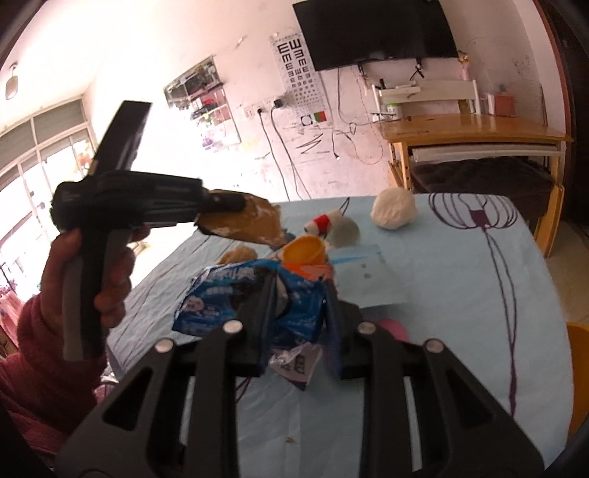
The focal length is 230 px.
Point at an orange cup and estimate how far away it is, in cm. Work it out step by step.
Pixel: (307, 249)
Endpoints: (282, 250), (325, 250)
Size in the image = 325 − 282 = 43 px
Physical size ≈ 4.2 cm
Depth = focal length × physical size / size in the image = 230 × 4.2 / 43 = 22.5 cm
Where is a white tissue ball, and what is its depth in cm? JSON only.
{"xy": [393, 210], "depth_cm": 25.5}
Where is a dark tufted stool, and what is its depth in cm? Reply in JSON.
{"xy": [469, 171], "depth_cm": 89.0}
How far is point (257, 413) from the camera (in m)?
0.121
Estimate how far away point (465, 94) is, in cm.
95.9
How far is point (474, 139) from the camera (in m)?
0.651
